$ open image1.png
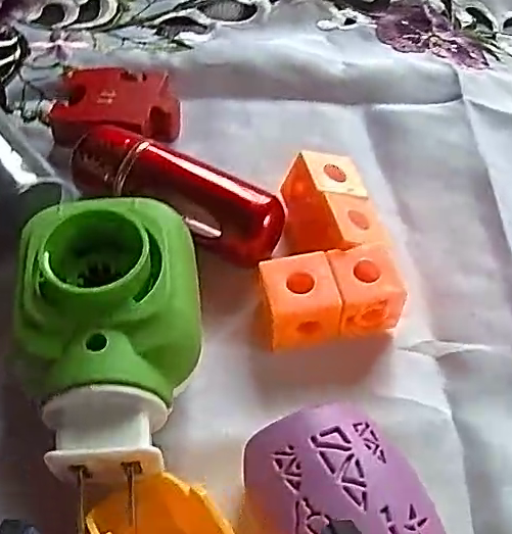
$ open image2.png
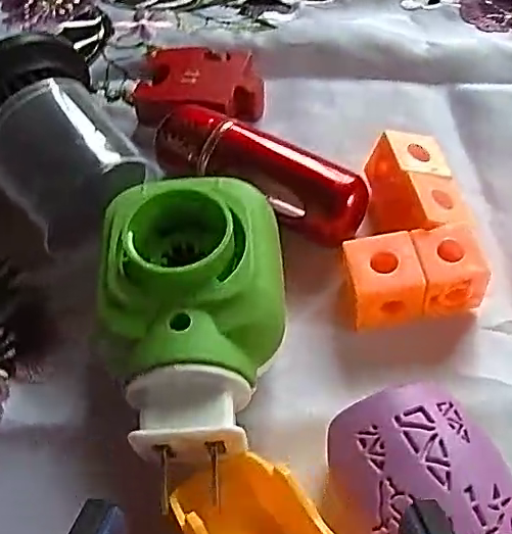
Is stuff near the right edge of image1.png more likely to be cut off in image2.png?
yes
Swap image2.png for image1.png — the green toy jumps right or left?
left
